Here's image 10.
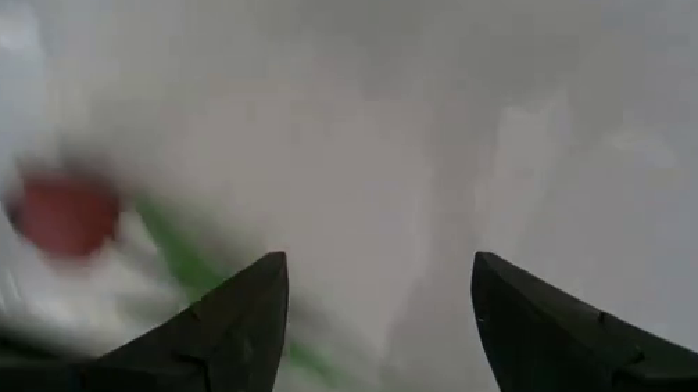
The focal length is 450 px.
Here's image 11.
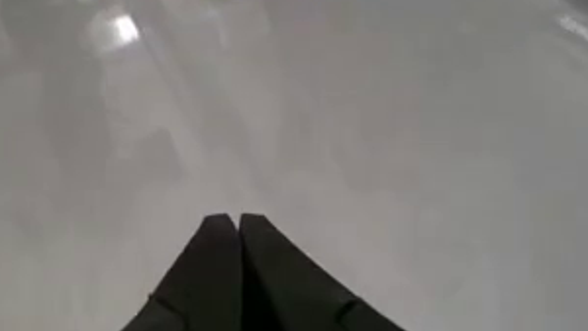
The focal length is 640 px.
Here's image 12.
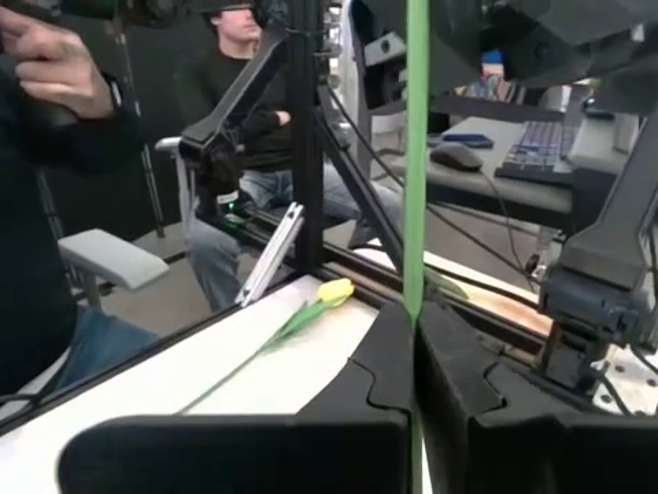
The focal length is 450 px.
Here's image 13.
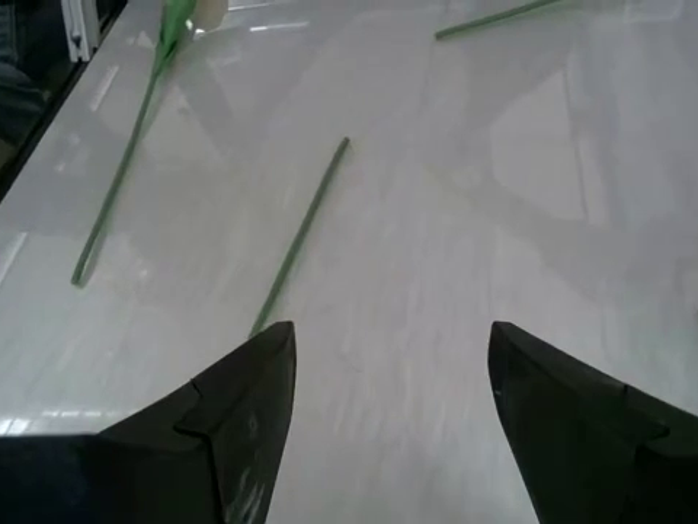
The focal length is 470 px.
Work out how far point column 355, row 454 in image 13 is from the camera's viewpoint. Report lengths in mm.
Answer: 194 mm.
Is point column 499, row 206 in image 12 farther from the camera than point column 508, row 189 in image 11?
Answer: Yes.
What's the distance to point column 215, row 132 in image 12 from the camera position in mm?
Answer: 771 mm.
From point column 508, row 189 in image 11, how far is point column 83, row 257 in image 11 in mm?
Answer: 214 mm.
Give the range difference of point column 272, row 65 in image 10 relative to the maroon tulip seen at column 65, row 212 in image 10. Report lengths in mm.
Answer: -49 mm.
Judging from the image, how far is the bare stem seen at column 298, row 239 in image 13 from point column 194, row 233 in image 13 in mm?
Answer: 67 mm.
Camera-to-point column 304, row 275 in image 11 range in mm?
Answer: 82 mm.
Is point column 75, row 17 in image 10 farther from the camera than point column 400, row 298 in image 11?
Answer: No.
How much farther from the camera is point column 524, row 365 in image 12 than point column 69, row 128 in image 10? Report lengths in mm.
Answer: 289 mm.
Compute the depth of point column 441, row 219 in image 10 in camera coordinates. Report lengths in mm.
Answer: 155 mm.
